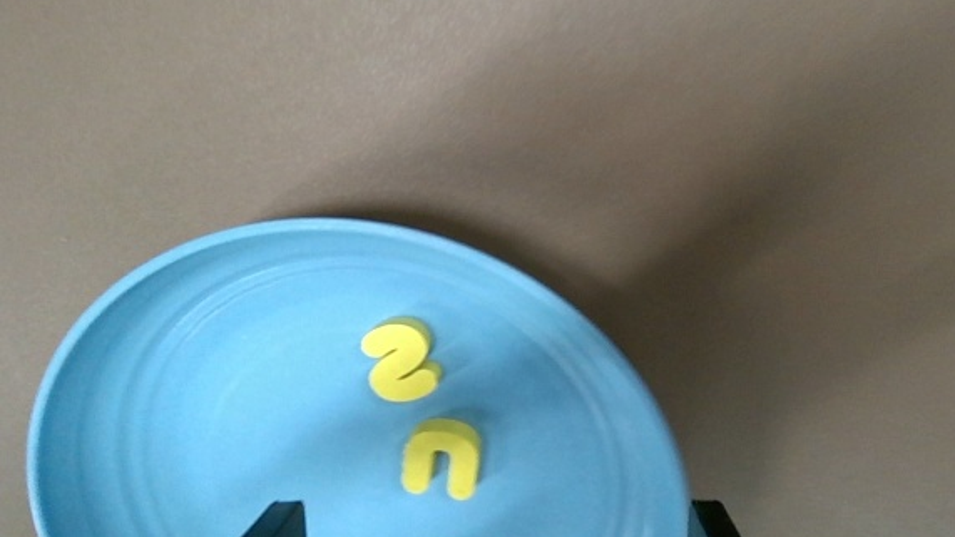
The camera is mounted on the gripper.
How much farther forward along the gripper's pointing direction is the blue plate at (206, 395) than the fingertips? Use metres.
0.039
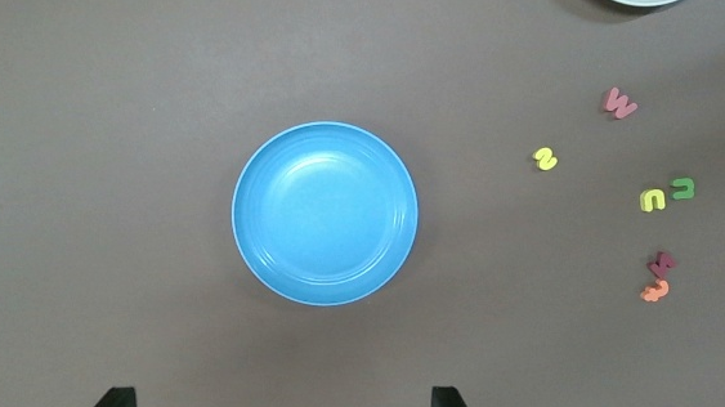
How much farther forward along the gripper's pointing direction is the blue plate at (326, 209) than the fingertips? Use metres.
0.387
